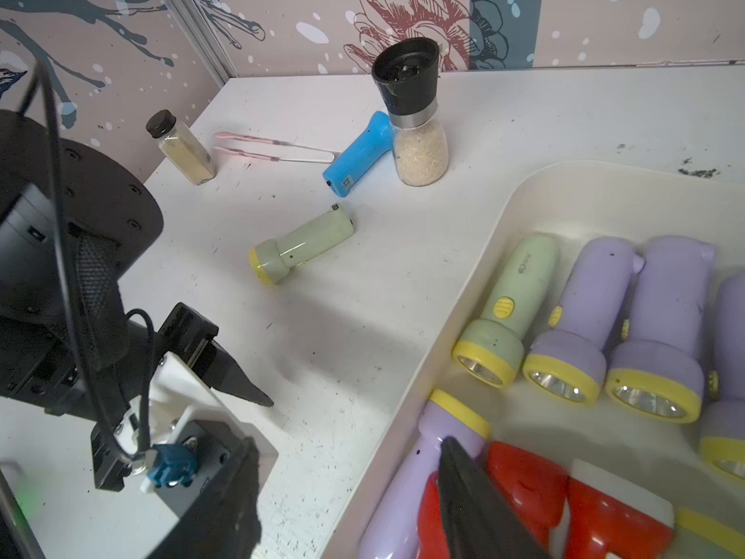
wrist camera vertical offset from the gripper's centerline to the spice jar @ (405, 66)
No need to be exact. Use a full sentence.
In the wrist view, the vertical jog that puts the tool tip in line with the spice jar @ (405, 66) is 11 cm up.
What lateral correction lines the TCP up with the spice jar @ (405, 66)? No need to be exact. Use a full sentence.
Relative to the jaws, the side-to-side position of the spice jar @ (405, 66) is 5 cm right.
How far away from the viewer does the spice jar @ (405, 66) sit? No need to be exact. Use a full sentence.
Seen from the camera, the spice jar @ (405, 66) lies at a depth of 30 cm.
